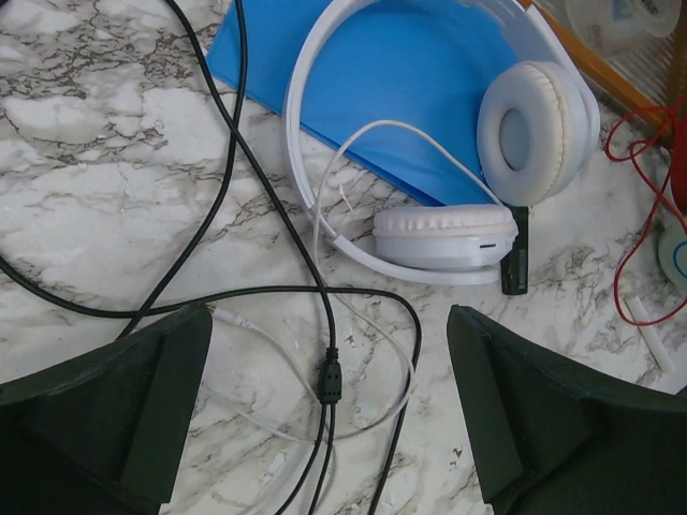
Question: Which has the larger depth value, the surface at (135, 35) or the surface at (364, 149)?
Answer: The surface at (364, 149)

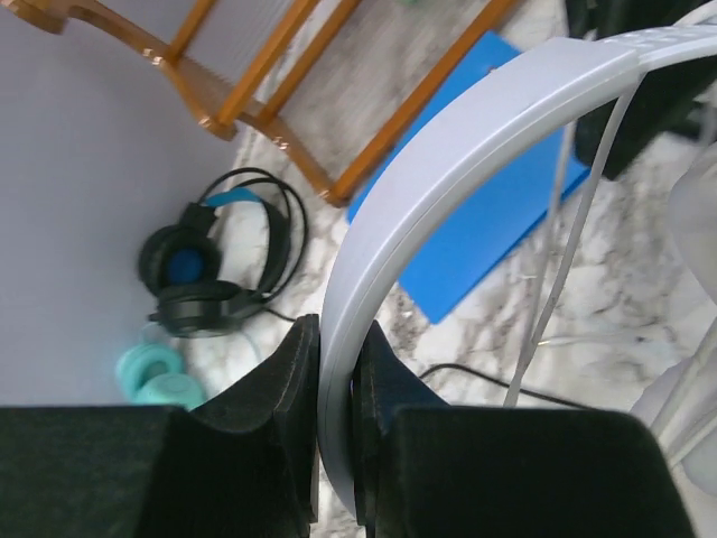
Question: Which has the larger depth value, the surface at (114, 139) or the surface at (625, 50)?
Answer: The surface at (114, 139)

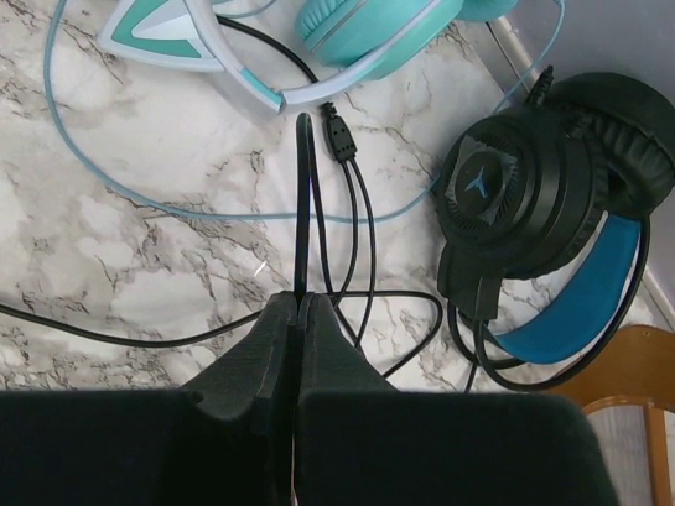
Question: Which has the larger depth value, the surface at (582, 375) or the surface at (35, 330)?
Answer: The surface at (582, 375)

